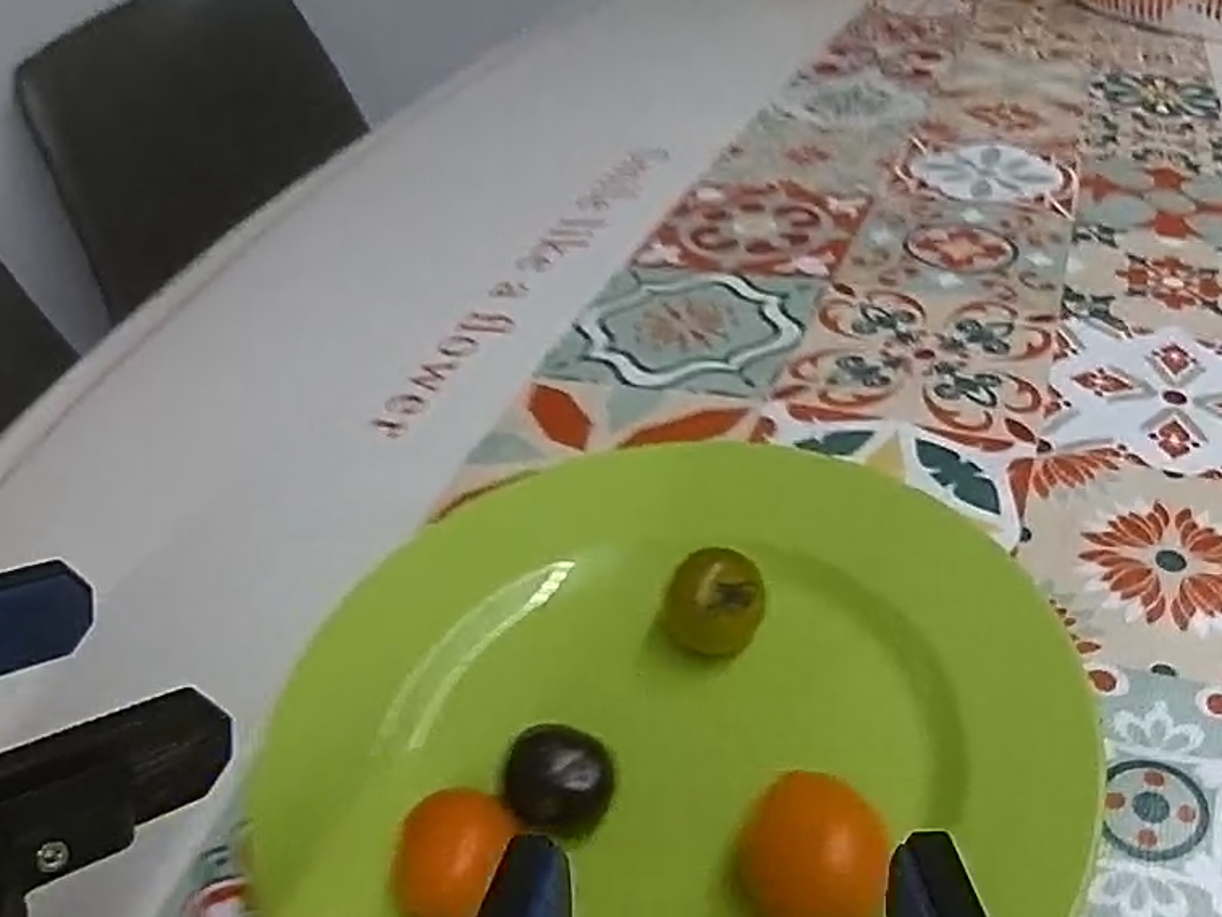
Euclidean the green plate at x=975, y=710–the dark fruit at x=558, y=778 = 10.4 cm
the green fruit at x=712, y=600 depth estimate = 26.3 cm
